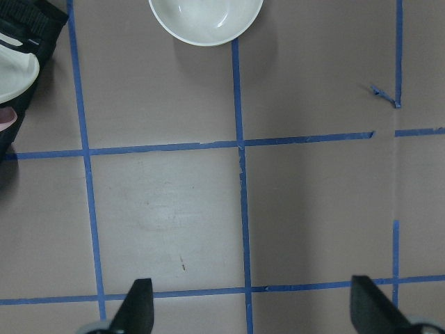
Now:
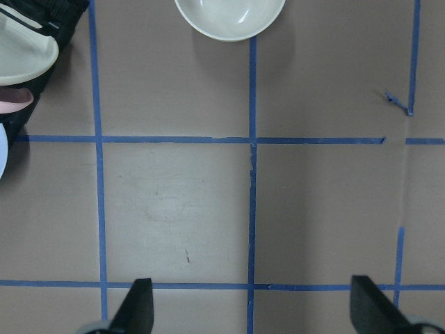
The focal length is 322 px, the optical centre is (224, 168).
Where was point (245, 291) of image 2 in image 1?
[243, 294]
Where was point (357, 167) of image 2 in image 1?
[347, 163]
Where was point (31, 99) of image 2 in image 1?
[15, 117]
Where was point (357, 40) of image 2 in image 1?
[338, 36]
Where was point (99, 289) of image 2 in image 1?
[96, 302]
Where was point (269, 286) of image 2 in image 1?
[266, 288]
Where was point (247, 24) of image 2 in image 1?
[227, 27]
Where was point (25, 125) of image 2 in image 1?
[12, 144]
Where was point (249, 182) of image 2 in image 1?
[240, 186]
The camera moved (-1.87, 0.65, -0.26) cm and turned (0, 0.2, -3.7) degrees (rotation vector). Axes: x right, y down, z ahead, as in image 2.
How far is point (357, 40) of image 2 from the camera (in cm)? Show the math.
Same point in image 1: (338, 36)
Lens distortion: small
Corrected for the turn = (338, 36) rotated by (0, -0.2, 3.7) degrees = (345, 44)
Parallax in x = 345 - 357 = -12 px
Pixels from centre = 345 - 224 = 121 px
Depth = (focal length × move right - pixels from centre × move ahead) / parallax = (322 × (-1.87) - 121 × (-0.26)) / (-12) = (-602.14 - (-31.46)) / (-12) = -570.68 / (-12) = 47.6 cm
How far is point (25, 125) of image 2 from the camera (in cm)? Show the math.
Same point in image 1: (12, 144)
Lens distortion: small
Corrected for the turn = (12, 144) rotated by (0, -0.2, 3.7) degrees = (12, 130)
Parallax in x = 12 - 25 = -13 px
Pixels from centre = 12 - 224 = -212 px
Depth = (focal length × move right - pixels from centre × move ahead) / parallax = (322 × (-1.87) - (-212) × (-0.26)) / (-13) = (-602.14 - 55.12) / (-13) = -657.26 / (-13) = 50.6 cm
